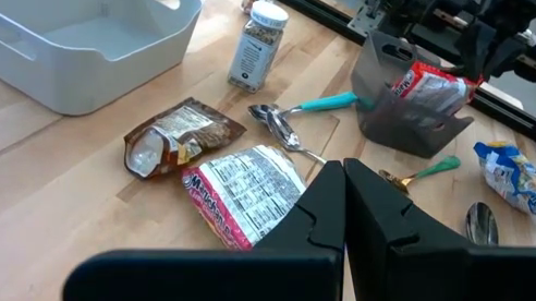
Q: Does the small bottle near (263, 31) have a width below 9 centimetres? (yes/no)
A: yes
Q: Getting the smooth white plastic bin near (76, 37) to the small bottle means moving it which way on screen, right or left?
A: right
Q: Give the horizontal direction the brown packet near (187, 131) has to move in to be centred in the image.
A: right
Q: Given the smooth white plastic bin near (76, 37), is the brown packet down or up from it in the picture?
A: down
